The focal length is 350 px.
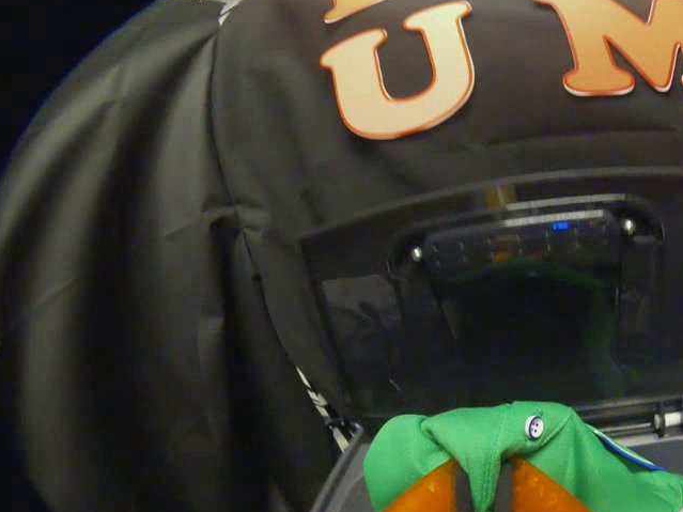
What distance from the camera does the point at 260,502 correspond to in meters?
0.651

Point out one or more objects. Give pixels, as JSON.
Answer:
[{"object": "green garment", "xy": [585, 465]}]

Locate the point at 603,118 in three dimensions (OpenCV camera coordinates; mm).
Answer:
(378, -287, 414)

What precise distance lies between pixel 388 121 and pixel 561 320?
55.5 centimetres

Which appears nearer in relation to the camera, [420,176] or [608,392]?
[608,392]

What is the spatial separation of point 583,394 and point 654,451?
0.322 ft

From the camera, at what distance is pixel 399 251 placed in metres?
0.282

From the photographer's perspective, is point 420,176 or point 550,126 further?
point 420,176

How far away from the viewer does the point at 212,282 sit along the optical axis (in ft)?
2.547

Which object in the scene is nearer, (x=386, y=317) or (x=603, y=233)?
(x=603, y=233)

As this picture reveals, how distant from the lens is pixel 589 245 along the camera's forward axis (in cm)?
20.4

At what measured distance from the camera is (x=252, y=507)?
24.58 inches

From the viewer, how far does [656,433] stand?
166 millimetres

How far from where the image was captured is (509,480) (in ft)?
0.279

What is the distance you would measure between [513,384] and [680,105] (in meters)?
0.582

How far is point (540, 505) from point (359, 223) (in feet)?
0.864

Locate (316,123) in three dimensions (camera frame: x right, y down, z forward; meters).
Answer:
(-0.081, -0.335, 0.740)

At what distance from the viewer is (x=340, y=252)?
312 millimetres
